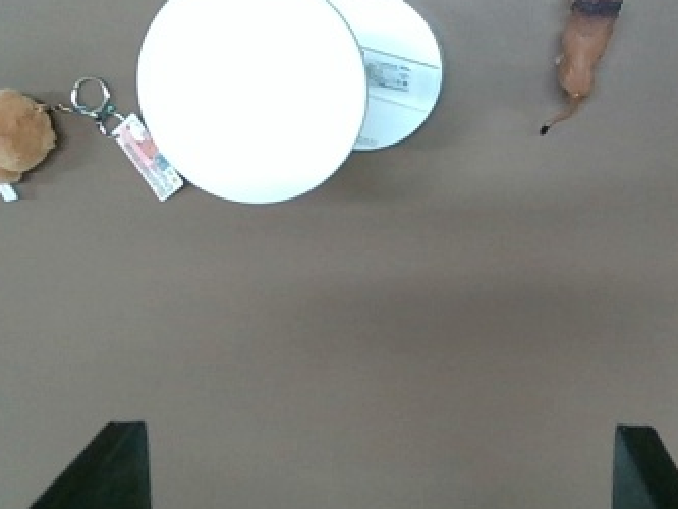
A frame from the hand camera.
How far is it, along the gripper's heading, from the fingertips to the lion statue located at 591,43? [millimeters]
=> 390 mm more.
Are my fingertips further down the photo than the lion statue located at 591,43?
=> Yes.
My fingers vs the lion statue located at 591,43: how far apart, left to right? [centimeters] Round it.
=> Looks like 12 cm to the right.
